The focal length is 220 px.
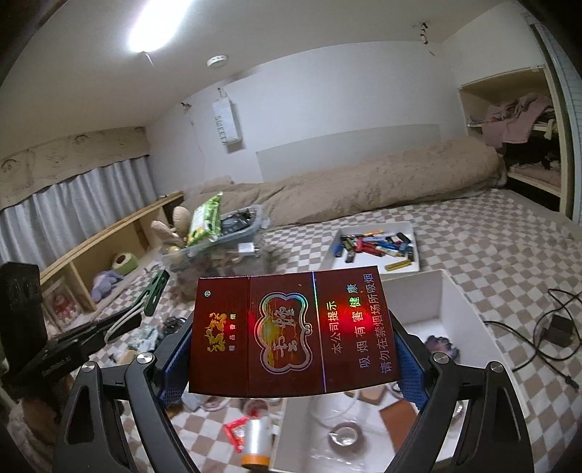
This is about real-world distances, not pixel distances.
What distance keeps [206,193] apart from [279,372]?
1368 millimetres

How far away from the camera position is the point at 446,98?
35.90 inches

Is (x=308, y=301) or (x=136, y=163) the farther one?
(x=136, y=163)

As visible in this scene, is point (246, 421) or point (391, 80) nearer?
point (246, 421)

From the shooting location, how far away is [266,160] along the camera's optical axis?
1.309 meters

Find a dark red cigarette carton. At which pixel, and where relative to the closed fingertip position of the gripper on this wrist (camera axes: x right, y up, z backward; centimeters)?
[291, 327], offset (-0.2, 0.4, 3.8)

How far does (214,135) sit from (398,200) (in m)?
1.185

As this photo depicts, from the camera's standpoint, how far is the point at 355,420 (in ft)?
0.818

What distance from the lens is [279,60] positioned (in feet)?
3.258

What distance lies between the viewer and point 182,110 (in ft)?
3.954

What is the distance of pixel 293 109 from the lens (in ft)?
3.750

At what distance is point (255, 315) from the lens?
94mm

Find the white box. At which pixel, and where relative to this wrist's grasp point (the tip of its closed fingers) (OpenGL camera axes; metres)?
(418,298), offset (0.234, -0.053, -0.238)

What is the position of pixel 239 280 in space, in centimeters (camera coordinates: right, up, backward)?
(-2.5, -1.4, -10.3)

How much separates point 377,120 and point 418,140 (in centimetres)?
28.0

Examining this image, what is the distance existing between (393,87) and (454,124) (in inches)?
18.36

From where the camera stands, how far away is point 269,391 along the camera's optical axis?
0.250 feet

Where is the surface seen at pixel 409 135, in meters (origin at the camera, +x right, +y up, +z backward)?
(0.694, 0.686, -1.085)

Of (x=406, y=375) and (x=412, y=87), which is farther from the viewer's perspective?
(x=412, y=87)
